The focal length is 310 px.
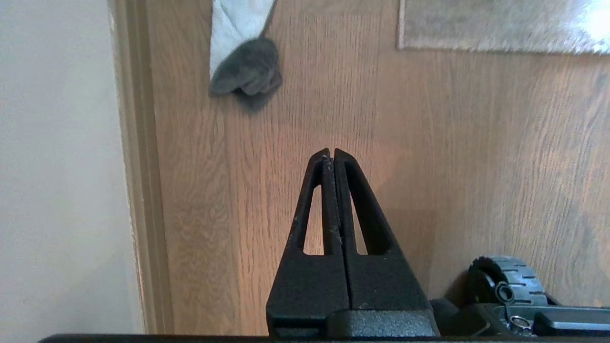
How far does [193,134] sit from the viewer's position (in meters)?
0.528

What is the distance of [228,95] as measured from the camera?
0.515 metres

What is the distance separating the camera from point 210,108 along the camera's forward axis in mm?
519

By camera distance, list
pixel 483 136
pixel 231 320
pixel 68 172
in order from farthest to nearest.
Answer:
pixel 231 320 → pixel 483 136 → pixel 68 172

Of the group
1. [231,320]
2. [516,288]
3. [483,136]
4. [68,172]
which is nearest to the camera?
[68,172]

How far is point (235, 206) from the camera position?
55.9 cm

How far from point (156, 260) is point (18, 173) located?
295 millimetres

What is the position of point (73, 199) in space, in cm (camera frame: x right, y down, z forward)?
(-26.5, 2.5, 35.8)

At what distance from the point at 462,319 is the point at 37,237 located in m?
0.492

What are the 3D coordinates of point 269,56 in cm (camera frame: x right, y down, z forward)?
(-5.0, -17.8, 45.8)

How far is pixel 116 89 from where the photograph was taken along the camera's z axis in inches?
16.92

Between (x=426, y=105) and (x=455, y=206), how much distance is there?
191 millimetres

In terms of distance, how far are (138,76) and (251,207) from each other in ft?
0.901

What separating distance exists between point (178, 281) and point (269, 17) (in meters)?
0.494

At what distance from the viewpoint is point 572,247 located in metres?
0.575

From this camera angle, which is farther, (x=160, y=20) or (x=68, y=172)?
(x=160, y=20)

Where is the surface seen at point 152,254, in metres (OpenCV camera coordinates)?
(-0.257, 0.130, 0.528)

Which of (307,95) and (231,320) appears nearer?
(307,95)

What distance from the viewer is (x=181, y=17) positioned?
0.486m

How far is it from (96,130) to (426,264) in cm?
57.4

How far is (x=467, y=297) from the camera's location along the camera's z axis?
56.8cm

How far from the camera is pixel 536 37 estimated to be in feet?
1.586
